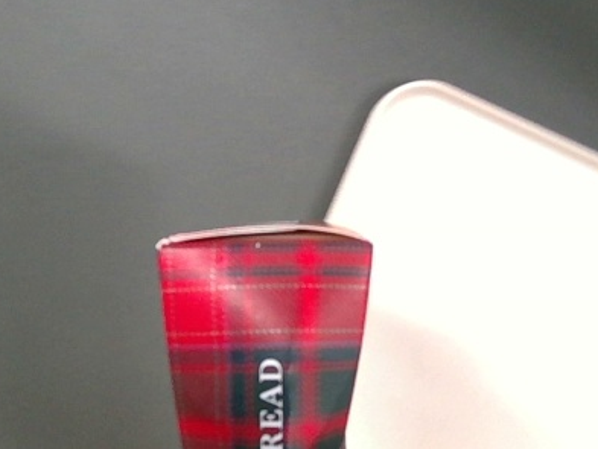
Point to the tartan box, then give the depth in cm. (265, 393), 9.9 cm
